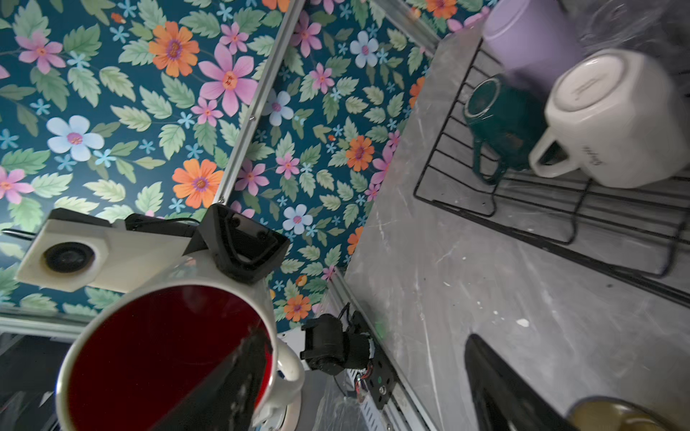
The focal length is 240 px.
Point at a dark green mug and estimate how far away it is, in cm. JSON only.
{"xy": [504, 112], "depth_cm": 27.5}
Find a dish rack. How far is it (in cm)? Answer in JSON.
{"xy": [616, 231], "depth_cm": 25.7}
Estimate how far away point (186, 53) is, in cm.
56.2
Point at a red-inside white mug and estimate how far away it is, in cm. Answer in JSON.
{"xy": [147, 351], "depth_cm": 14.5}
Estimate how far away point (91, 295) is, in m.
0.581
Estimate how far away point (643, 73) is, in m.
0.174
